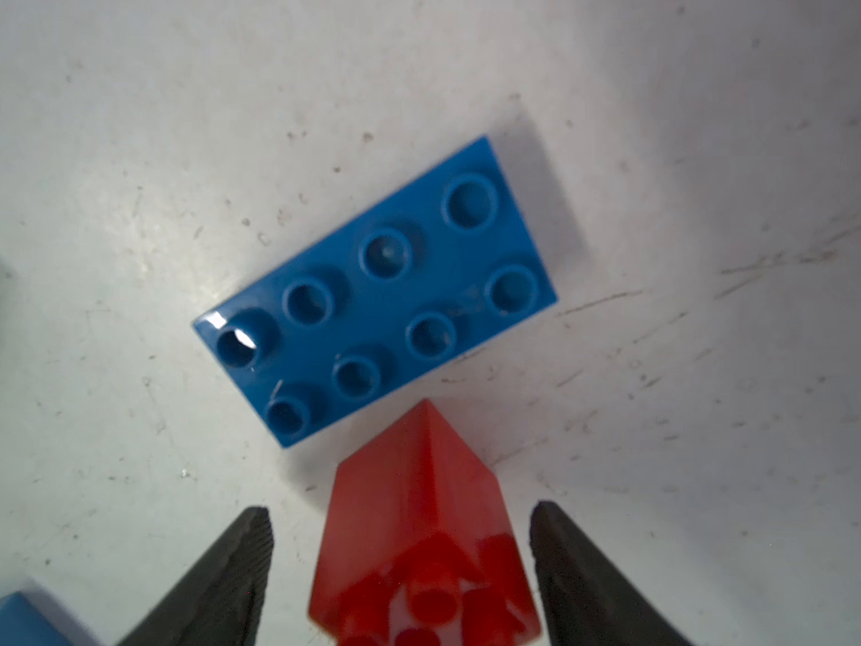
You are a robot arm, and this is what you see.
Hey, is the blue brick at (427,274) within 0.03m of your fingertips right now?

No

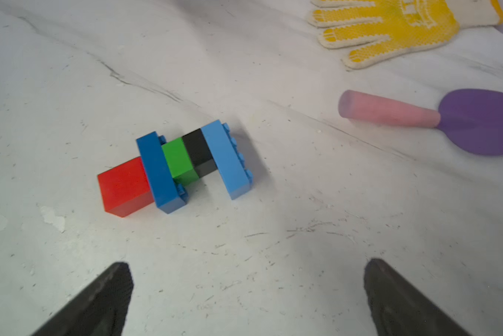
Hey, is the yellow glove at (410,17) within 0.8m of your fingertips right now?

Yes

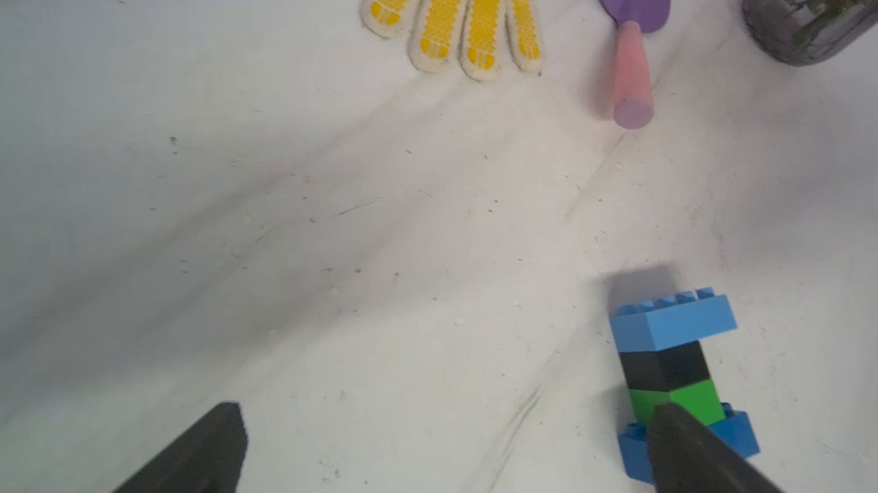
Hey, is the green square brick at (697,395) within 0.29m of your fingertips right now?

Yes

